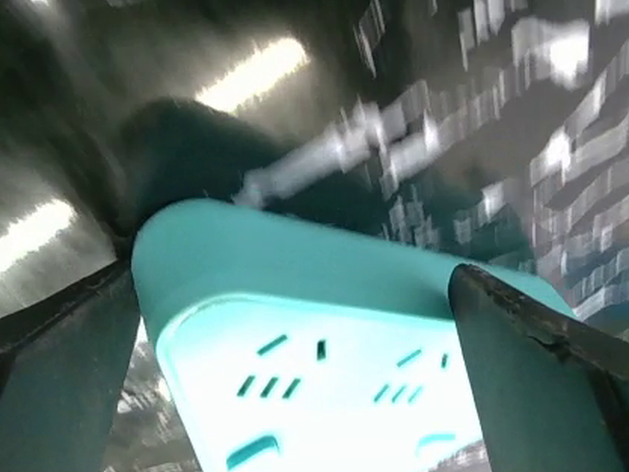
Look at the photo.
### From the camera, how far is the cyan triangular power strip at [303, 337] (cm)? No need to be exact.
approximately 13 cm

